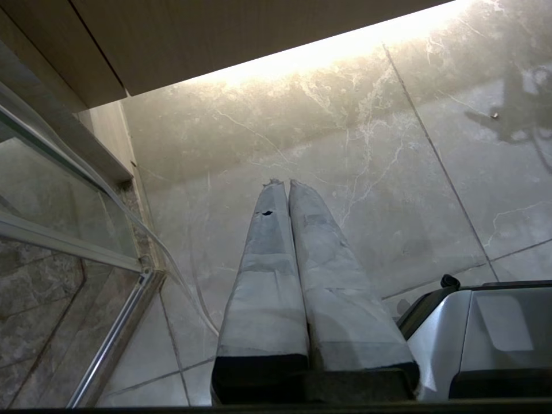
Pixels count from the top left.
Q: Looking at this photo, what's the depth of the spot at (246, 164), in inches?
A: 27.4 inches
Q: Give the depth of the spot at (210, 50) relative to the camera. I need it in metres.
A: 0.471 metres
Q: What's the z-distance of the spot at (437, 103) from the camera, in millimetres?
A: 750 millimetres
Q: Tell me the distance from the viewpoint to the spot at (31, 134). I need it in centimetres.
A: 36.1 centimetres
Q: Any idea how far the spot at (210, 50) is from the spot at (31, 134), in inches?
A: 9.2 inches
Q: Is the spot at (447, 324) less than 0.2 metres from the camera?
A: no
